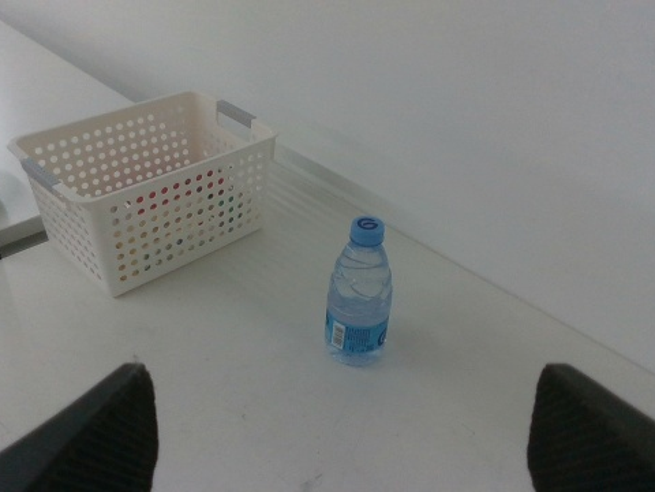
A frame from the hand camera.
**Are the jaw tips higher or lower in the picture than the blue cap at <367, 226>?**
lower

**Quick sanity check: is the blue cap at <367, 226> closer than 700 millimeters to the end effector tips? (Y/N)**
Y

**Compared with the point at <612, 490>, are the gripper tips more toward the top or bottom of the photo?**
top

